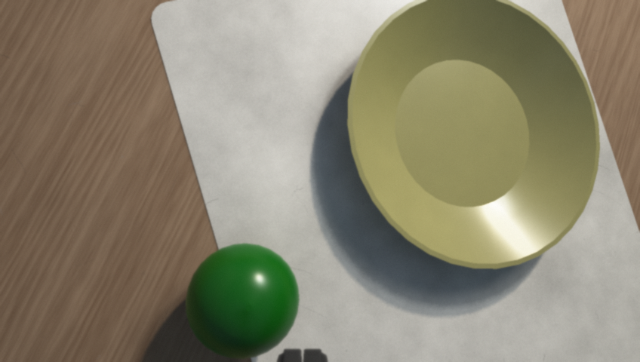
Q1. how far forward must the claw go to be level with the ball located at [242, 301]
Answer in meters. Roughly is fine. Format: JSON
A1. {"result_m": 0.05}

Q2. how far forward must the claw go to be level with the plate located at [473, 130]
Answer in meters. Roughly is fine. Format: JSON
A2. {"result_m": 0.18}

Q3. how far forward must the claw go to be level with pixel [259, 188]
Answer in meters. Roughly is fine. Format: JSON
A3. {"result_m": 0.13}

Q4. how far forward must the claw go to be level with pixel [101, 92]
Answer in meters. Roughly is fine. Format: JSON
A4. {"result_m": 0.14}

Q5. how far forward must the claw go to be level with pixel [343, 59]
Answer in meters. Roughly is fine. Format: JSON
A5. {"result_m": 0.19}

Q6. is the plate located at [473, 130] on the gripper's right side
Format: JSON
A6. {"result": true}

